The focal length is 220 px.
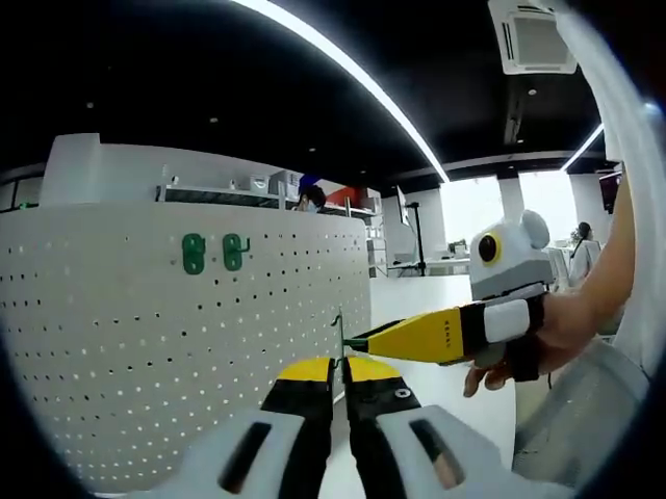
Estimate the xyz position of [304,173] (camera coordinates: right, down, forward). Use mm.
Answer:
(-591, -1526, 3926)

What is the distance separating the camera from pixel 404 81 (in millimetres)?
1996

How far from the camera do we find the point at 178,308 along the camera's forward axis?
0.186 meters

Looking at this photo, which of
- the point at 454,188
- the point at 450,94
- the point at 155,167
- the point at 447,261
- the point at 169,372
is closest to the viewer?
the point at 169,372

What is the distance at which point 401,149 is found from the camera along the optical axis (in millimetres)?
3674

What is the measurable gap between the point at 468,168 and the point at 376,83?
401.4 cm

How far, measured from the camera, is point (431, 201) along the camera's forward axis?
5190 mm

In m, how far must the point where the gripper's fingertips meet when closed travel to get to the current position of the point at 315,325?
0.241

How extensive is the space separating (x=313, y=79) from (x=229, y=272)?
2.517m

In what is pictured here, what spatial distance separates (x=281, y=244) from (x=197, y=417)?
269mm

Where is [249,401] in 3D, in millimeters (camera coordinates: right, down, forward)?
(-119, 203, 235)

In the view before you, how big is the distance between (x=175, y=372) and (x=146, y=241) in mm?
144

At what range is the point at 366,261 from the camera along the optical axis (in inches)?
19.66

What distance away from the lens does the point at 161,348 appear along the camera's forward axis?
162 mm

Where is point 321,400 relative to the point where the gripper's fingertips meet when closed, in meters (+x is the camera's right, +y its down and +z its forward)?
(-0.003, 0.003, -0.057)

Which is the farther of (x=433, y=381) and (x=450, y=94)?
(x=450, y=94)

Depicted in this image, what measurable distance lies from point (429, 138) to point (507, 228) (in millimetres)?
4126

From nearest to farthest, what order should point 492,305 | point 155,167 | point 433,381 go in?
point 492,305 → point 433,381 → point 155,167

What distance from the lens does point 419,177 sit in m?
5.112

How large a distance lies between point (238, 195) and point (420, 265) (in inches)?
85.59

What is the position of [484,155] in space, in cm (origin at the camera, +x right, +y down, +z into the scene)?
(331.5, -220.3, 372.0)

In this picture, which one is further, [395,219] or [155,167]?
[395,219]

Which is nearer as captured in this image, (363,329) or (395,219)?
(363,329)

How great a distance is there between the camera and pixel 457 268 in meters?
3.355

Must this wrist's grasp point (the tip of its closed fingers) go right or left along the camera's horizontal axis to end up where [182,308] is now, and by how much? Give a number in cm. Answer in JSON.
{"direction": "left", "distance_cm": 16.2}

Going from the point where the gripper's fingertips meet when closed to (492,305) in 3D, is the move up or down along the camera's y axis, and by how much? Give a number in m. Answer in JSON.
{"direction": "up", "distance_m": 0.021}

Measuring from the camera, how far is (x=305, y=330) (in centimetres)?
33.5
